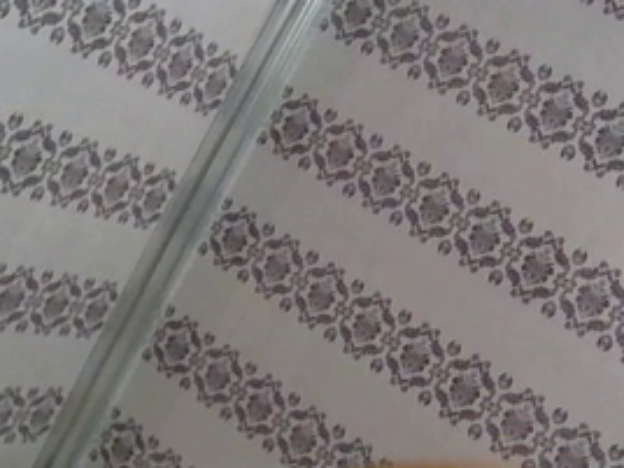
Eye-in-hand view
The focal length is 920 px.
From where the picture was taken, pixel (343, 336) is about 36 inches away.
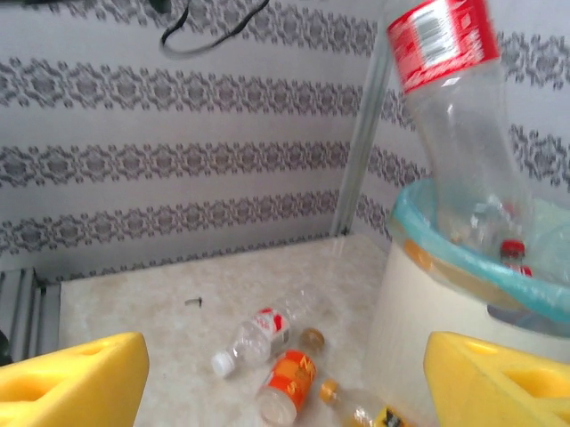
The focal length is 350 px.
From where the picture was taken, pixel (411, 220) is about 15 inches away.
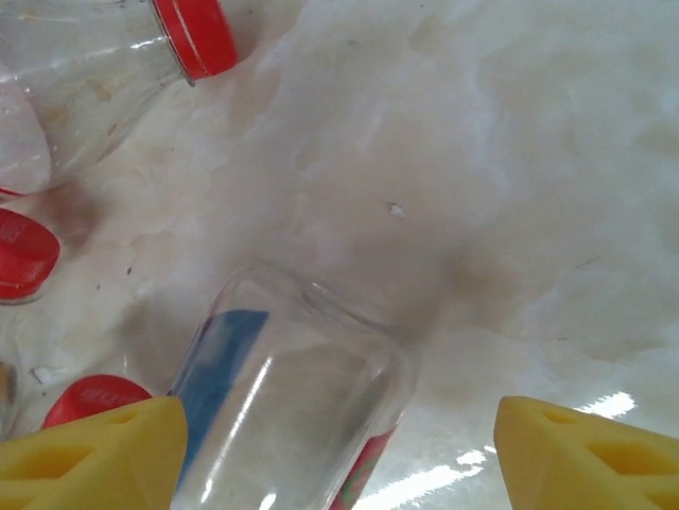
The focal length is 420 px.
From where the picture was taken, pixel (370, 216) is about 6 inches away.
